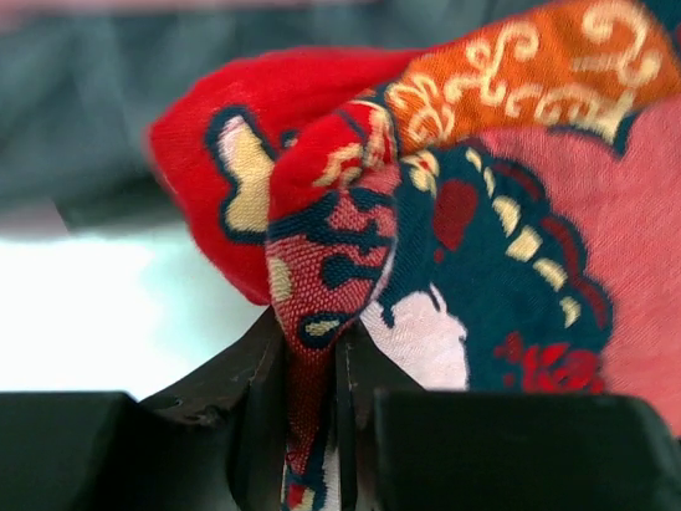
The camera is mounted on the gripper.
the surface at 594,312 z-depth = 20.2cm
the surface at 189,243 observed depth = 30.3cm
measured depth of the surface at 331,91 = 15.0cm
